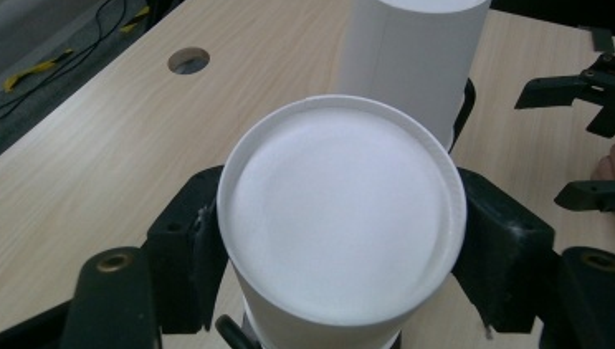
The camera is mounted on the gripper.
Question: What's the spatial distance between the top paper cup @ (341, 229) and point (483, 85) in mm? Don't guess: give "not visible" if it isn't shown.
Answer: 371

